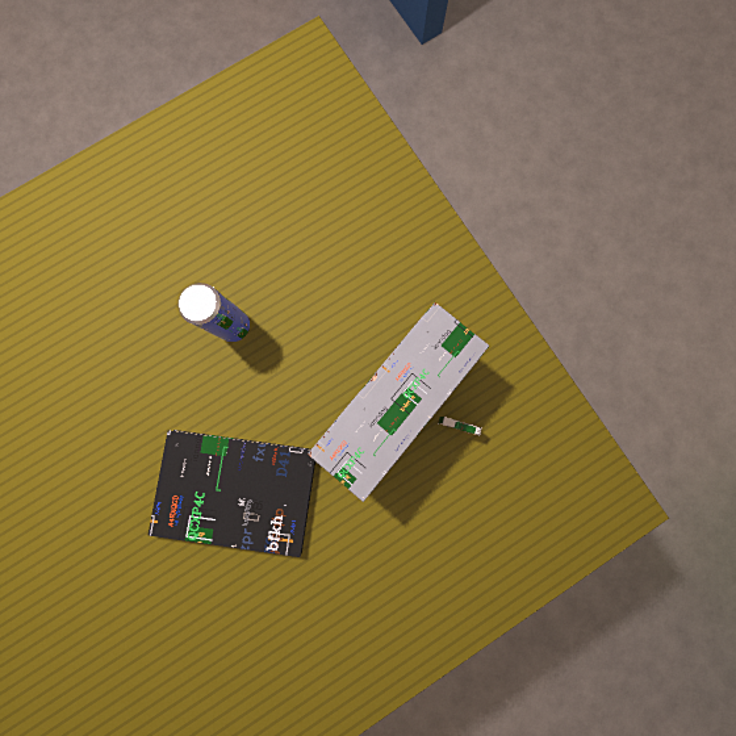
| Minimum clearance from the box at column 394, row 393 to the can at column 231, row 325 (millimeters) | 197 |
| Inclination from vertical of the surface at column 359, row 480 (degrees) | 90 |
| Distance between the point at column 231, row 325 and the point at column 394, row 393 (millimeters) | 246 |
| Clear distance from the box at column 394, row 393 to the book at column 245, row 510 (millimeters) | 6 |
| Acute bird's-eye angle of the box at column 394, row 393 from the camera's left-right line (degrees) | 50 |
